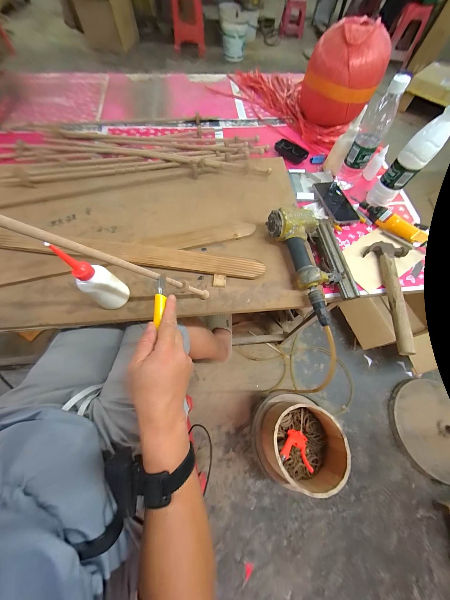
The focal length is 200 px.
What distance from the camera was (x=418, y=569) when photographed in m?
0.690

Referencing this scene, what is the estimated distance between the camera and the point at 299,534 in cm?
72.9

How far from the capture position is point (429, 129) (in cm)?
39.9

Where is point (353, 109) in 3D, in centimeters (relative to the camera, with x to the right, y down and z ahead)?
(40.4, -60.0, 61.9)

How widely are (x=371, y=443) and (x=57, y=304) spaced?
4.088ft

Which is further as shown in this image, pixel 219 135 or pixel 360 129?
pixel 219 135

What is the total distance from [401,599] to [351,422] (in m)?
0.506

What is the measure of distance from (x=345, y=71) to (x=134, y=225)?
74.7 cm

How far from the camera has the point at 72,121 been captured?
2.177 feet

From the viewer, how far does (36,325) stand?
1.329ft

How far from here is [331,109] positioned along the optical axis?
2.104ft

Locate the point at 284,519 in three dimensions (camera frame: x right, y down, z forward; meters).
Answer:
(0.226, 0.837, 0.747)

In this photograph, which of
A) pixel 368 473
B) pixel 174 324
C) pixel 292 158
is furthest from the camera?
pixel 368 473

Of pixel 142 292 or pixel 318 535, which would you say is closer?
pixel 142 292

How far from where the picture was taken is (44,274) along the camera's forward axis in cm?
43.7

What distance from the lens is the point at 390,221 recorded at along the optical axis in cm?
49.8

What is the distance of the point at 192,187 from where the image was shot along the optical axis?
57.3cm

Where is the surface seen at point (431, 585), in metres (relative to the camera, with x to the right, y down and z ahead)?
(0.703, 0.973, 0.667)

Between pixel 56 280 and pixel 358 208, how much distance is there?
0.786 metres

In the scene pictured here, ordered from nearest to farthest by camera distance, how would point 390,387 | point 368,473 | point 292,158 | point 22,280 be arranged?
point 22,280
point 292,158
point 368,473
point 390,387

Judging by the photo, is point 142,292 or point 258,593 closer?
point 142,292

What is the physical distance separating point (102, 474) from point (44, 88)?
1.261m

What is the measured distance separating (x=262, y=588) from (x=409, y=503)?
0.626 m
